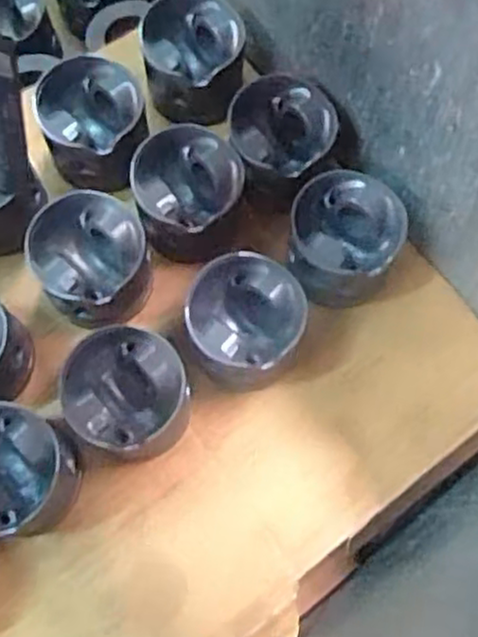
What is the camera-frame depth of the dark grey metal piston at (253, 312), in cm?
55.9
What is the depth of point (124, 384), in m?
0.500
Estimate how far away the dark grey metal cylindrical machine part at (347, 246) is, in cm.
57.9
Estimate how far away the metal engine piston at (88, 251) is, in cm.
56.7
